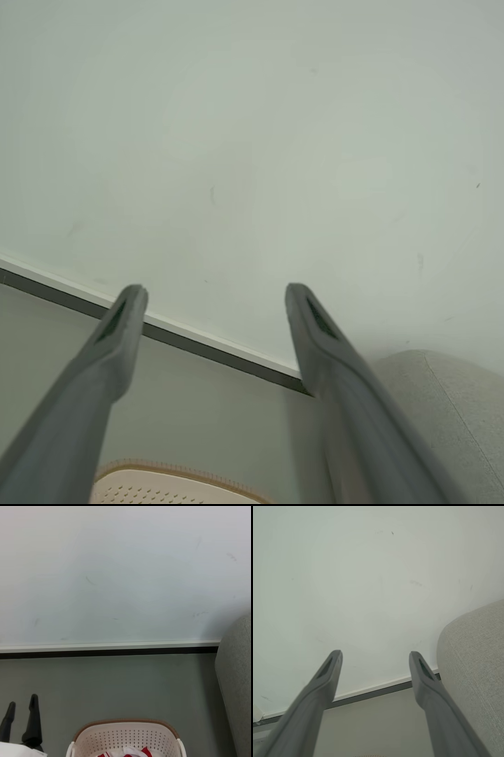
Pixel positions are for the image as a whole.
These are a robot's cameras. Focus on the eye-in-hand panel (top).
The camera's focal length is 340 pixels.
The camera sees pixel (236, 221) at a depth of 0.639 metres.
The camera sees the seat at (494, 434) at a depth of 0.510 metres.
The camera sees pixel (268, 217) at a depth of 0.641 metres.
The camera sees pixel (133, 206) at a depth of 0.604 metres.
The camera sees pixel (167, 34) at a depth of 0.486 metres.
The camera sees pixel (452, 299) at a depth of 0.770 metres.
